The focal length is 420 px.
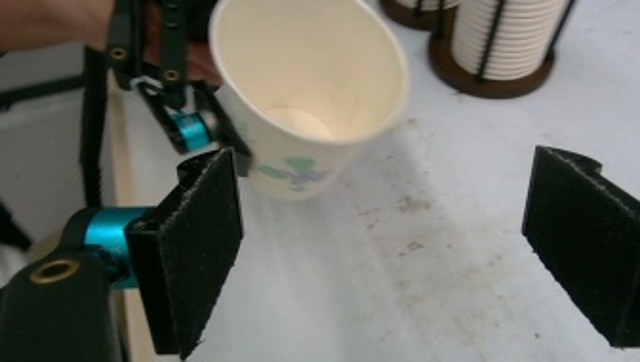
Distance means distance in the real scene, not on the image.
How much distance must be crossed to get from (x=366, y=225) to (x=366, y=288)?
4.3 centimetres

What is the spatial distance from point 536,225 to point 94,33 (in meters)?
0.254

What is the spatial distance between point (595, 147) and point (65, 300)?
32.6cm

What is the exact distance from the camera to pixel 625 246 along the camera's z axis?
0.238ft

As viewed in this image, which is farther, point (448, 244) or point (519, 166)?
point (519, 166)

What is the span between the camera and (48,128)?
4.404ft

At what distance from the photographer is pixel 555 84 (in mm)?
326

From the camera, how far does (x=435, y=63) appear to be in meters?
0.343

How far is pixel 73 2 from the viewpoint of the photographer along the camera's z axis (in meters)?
0.240

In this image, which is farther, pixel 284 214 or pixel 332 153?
pixel 284 214

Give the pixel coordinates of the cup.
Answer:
(315, 90)

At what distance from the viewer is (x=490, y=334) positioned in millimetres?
215

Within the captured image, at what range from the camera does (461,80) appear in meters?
0.325

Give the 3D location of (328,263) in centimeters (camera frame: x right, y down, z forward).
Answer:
(0.6, 5.1, 25.2)

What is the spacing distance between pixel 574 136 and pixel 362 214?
0.557ft

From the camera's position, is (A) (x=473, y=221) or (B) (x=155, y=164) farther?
(B) (x=155, y=164)

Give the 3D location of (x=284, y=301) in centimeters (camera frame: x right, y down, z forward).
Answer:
(-2.0, 7.0, 24.0)

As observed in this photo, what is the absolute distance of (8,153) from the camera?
1.292 m
